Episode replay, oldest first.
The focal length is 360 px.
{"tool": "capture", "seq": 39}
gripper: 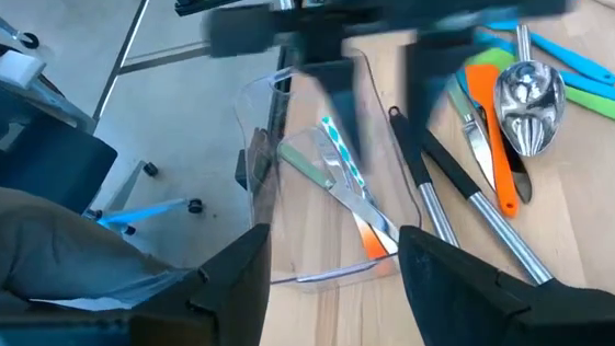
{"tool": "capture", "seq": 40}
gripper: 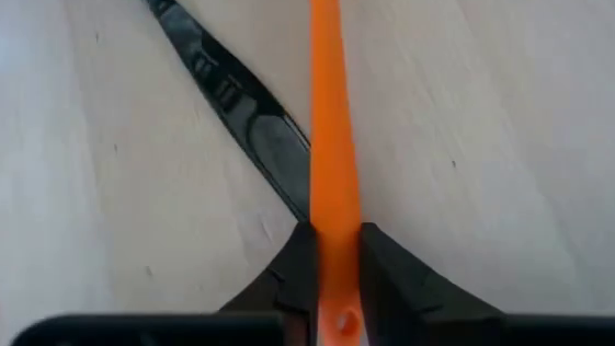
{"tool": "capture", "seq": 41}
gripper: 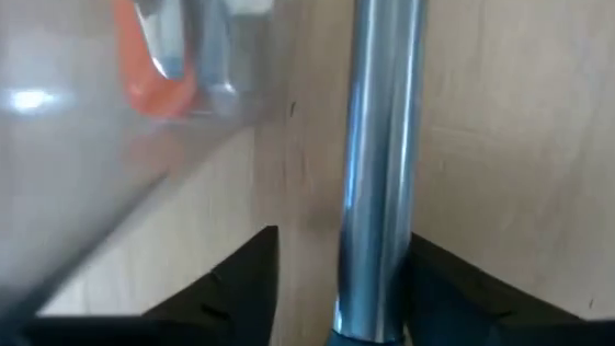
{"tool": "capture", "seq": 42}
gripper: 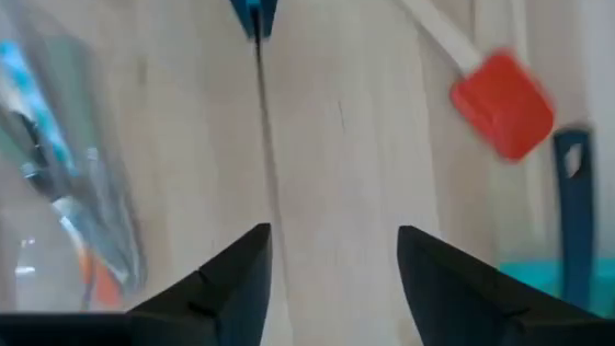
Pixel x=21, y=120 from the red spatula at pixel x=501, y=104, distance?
40.6 cm
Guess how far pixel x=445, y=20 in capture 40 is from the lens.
9.9 cm
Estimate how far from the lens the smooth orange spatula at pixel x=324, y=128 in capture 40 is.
9.5 cm
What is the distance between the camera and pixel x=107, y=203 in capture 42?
30.2 cm
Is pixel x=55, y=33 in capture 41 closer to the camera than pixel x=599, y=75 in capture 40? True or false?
false
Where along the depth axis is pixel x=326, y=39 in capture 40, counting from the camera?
10.0 cm
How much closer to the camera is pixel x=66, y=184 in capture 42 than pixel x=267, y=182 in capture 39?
17.3 cm
